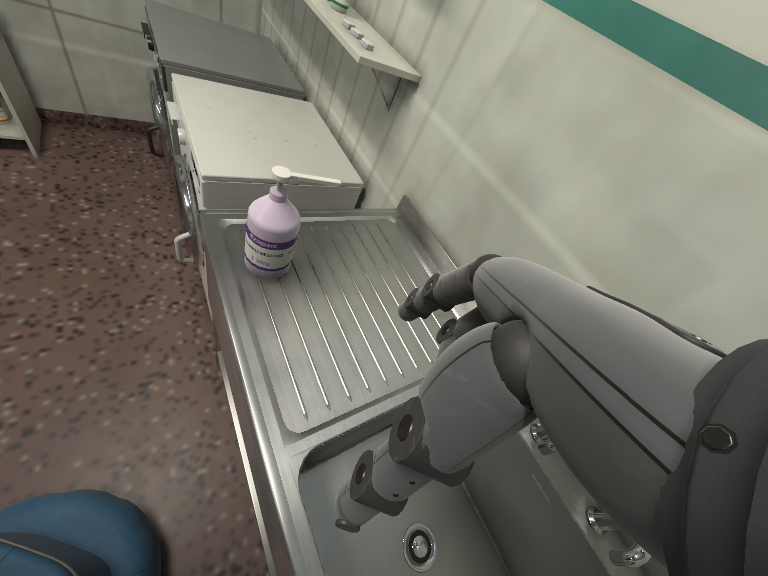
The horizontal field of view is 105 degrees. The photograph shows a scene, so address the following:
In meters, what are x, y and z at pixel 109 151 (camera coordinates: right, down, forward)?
(-1.707, -0.849, 1.828)

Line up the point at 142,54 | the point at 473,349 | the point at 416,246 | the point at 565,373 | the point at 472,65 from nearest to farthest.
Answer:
the point at 565,373, the point at 473,349, the point at 472,65, the point at 416,246, the point at 142,54

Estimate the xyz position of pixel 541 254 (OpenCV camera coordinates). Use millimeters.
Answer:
(361, -77, 674)

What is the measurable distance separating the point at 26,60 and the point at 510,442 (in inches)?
111.11

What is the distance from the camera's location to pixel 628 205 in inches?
21.04

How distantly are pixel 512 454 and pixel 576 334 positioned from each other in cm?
79.0

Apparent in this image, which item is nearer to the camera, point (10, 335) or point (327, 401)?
point (327, 401)

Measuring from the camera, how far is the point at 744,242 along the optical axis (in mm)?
433

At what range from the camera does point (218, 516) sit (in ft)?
3.453

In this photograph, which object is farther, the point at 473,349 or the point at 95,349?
the point at 95,349

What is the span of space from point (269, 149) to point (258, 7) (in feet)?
4.830

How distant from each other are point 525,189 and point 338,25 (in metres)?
0.717

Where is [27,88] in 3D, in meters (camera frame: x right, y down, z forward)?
(-1.977, -1.106, 1.630)

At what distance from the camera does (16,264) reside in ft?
4.176

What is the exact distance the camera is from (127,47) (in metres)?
1.676

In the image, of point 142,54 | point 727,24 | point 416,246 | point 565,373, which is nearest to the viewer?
point 565,373

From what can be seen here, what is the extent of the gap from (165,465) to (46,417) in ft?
1.423

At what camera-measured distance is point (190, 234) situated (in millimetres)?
1096

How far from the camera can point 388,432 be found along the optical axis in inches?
33.28

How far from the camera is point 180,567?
3.112 feet

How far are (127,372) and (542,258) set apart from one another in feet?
5.116

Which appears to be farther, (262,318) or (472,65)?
(472,65)

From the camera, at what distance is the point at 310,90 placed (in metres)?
1.455
